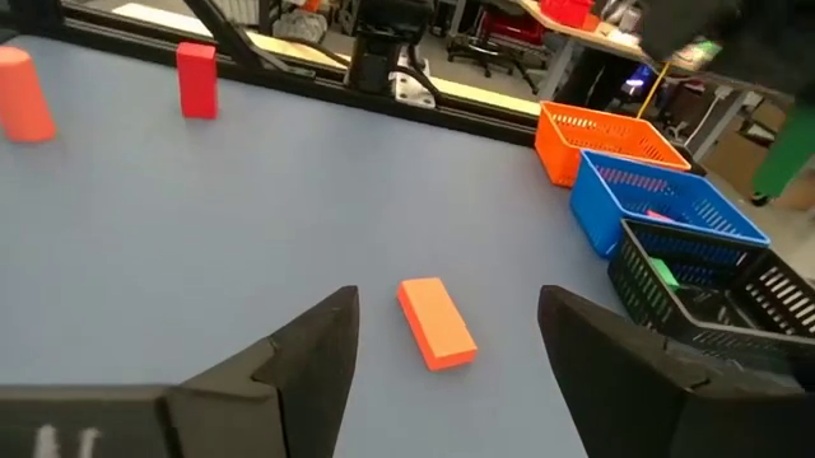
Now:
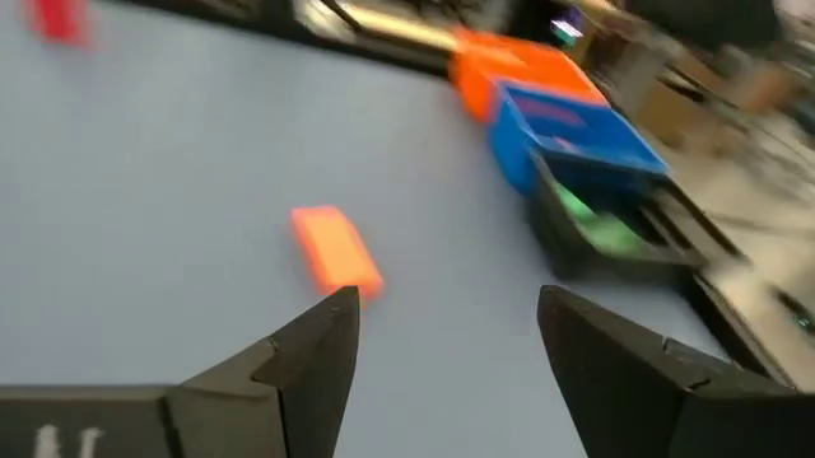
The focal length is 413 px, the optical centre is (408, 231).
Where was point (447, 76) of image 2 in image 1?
[526, 142]
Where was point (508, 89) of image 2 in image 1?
[590, 157]
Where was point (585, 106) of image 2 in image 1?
[671, 173]
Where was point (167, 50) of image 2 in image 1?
[280, 124]
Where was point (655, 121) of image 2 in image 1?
[734, 174]
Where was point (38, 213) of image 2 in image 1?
[186, 273]
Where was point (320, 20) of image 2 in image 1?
[406, 93]
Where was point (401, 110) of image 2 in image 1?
[484, 176]
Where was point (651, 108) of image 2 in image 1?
[729, 161]
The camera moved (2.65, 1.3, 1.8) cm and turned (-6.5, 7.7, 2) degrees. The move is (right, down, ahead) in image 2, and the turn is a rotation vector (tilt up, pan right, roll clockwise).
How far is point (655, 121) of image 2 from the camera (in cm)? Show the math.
In image 1: (734, 174)
Lens distortion: small
With the camera's turn undone = (734, 174) rotated by (6.5, -7.7, -2) degrees = (655, 123)
Parallax in y = 123 - 121 = 2 px, too small to triangulate
Estimated depth ≈ 321.6 cm
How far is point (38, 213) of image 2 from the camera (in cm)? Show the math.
In image 1: (186, 273)
Lens distortion: small
With the camera's turn undone = (186, 273) rotated by (6.5, -7.7, -2) degrees = (111, 237)
Parallax in x = 111 - 38 = 73 px
Pixels from centre = 111 - 408 = -297 px
Depth = (focal length × move right - pixels from centre × move ahead) / parallax = (413 × 2.65 - (-297) × 1.8) / 73 = (1094.45 - (-534.6)) / 73 = 1629.05 / 73 = 22.3 cm
